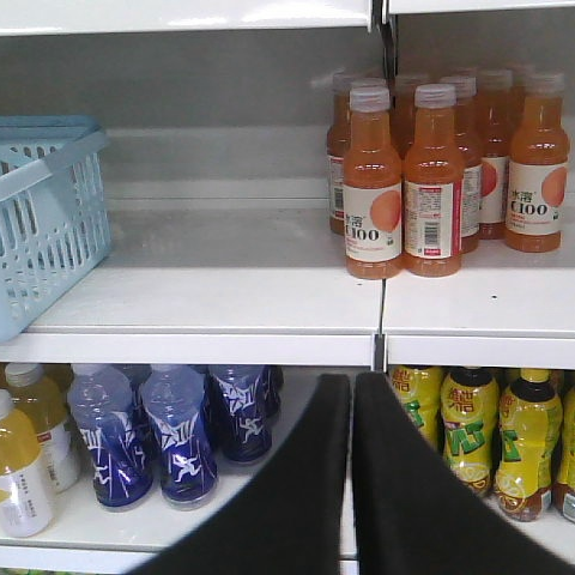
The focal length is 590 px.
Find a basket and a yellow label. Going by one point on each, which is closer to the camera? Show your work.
Basket: at (40, 232), depth: about 58.0 cm
Yellow label: at (468, 407), depth: about 67.3 cm
Compare the depths: 58.0 < 67.3
Answer: basket
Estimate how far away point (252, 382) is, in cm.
77.3
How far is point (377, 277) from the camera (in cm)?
64.0
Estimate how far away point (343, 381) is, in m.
0.115
